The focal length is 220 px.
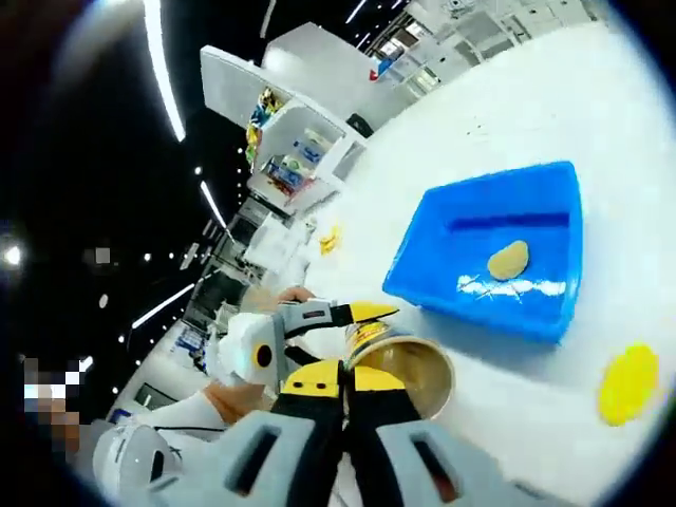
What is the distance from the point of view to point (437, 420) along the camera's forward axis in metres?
0.183

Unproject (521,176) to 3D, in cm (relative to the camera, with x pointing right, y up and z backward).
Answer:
(18.8, 8.5, -18.0)

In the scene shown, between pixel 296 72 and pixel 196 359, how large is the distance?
6932mm

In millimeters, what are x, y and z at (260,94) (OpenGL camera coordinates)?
(-515, 925, -970)

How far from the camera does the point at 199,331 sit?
18.658 ft

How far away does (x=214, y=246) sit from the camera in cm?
608.7

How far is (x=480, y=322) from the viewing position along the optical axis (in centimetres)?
20.4

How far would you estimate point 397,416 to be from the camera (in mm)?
60

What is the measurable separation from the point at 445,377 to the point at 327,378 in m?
0.076

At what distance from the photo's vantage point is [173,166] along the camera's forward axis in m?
2.493

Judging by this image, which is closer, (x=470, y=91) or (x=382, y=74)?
(x=470, y=91)

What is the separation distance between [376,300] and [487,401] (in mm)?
271

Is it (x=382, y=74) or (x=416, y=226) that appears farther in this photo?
(x=382, y=74)

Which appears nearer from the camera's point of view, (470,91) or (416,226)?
(416,226)

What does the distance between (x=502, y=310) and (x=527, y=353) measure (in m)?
0.061

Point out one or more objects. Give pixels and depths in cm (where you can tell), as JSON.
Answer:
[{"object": "table", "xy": [529, 106]}, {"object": "lid", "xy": [627, 382]}, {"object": "blue box", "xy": [465, 285], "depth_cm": 26.2}]

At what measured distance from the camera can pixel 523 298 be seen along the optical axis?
18.2cm

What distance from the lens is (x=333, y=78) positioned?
2112 millimetres
